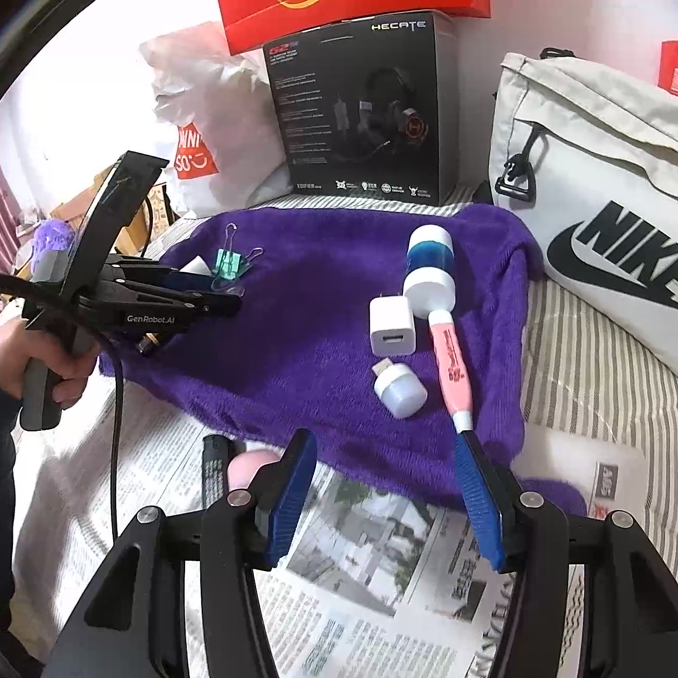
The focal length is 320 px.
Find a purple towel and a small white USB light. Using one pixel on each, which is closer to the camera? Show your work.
Purple towel: at (316, 323), depth ≈ 23.1 cm
Small white USB light: at (399, 388), depth ≈ 16.6 cm
Comparison: 16.6 < 23.1
Answer: small white USB light
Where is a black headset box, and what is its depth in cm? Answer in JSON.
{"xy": [363, 114], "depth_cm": 27.9}
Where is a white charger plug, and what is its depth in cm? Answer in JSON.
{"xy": [391, 326], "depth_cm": 18.8}
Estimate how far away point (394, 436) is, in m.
0.171
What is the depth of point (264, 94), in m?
0.287
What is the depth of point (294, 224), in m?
0.295
